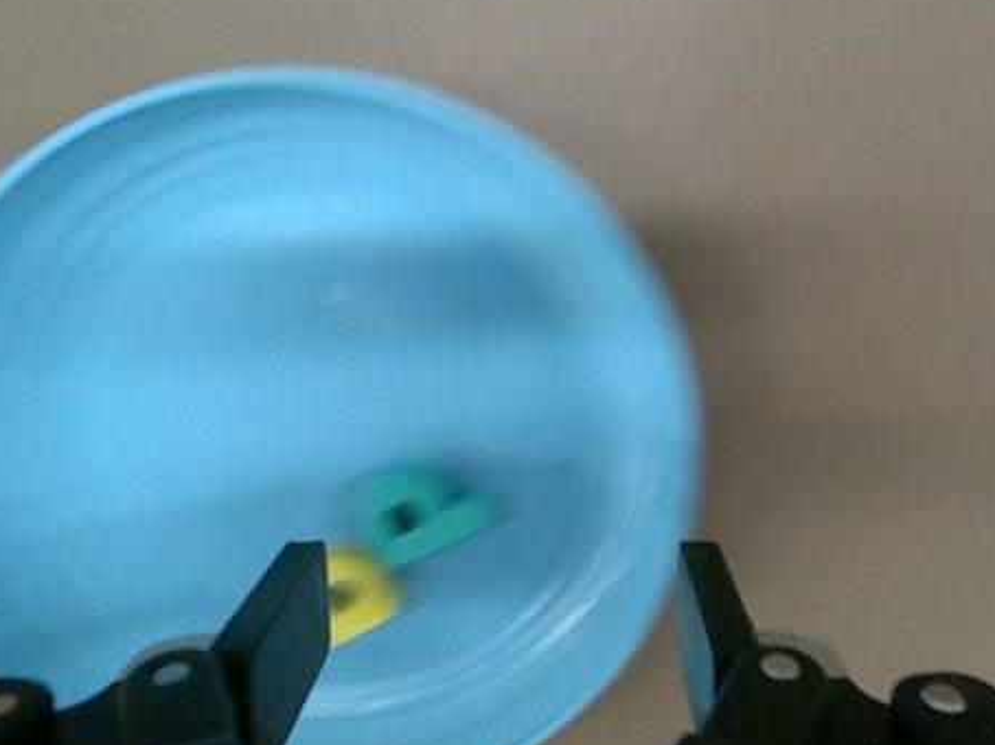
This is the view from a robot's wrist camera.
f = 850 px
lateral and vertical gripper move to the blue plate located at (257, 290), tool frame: Left 2.7 inches, then up 1.9 inches.
